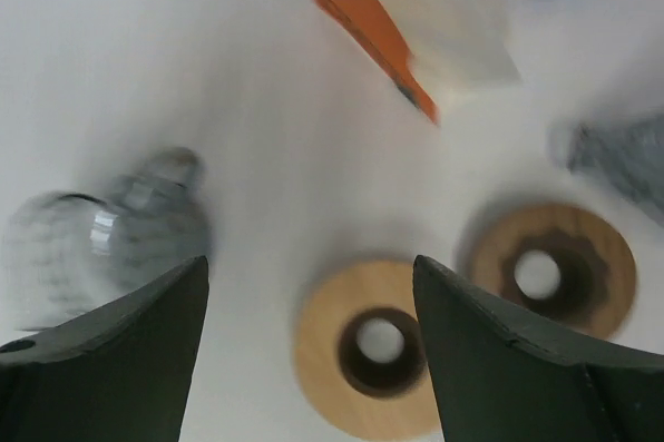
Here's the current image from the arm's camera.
end effector to the orange box at (368, 17) axial: 16 cm
required lateral move for the orange box at (368, 17): right
